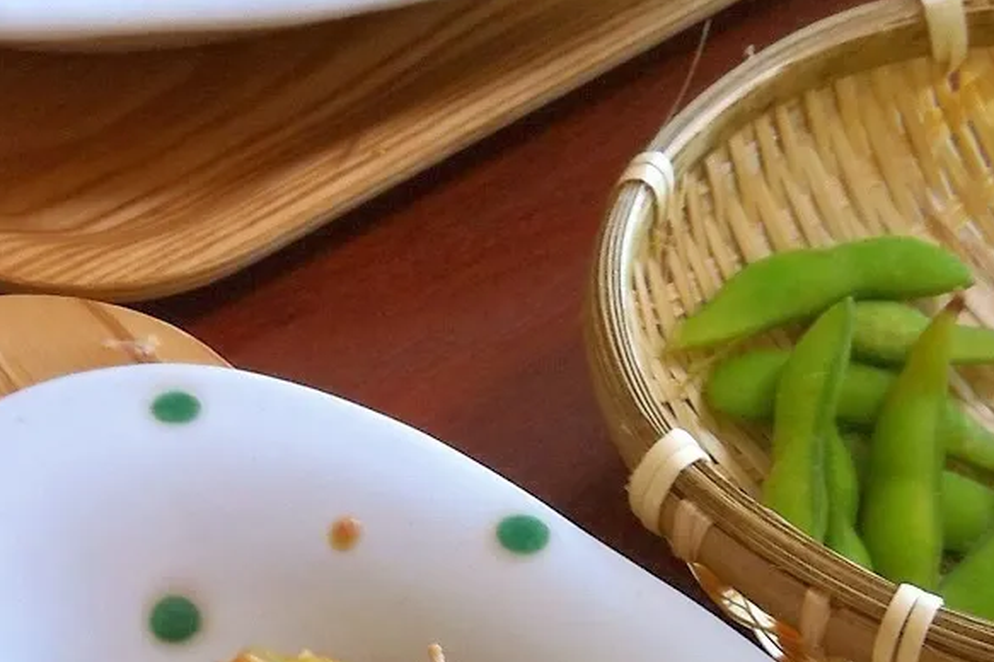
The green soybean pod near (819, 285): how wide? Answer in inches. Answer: 0.5 inches.
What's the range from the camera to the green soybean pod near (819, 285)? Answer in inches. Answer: 19.8 inches.
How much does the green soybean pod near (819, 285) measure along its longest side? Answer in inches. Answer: 2.3 inches.
